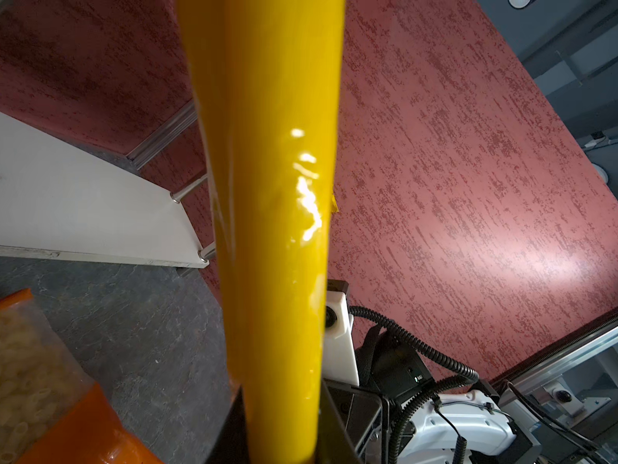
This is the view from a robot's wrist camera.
Depth to the surface at [68, 282], please. Use a full sentence.
The surface at [68, 282] has a depth from the camera of 327 mm.
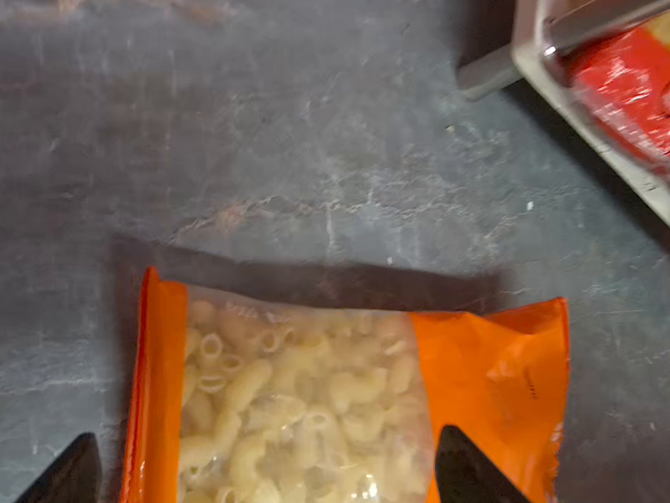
Depth to the surface at [27, 29], please. Use a full sentence.
The surface at [27, 29] has a depth from the camera of 153 mm.
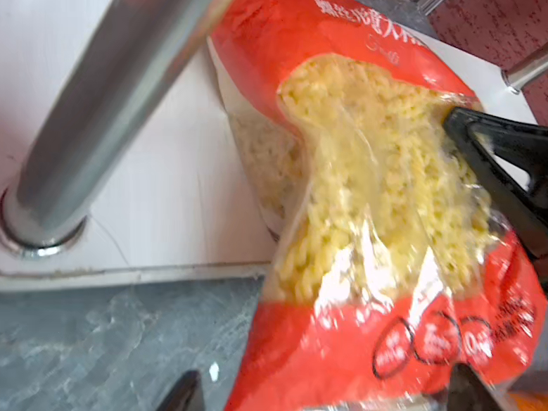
Depth to the surface at [269, 276], please. Use a full sentence.
The surface at [269, 276] has a depth from the camera of 179 mm.
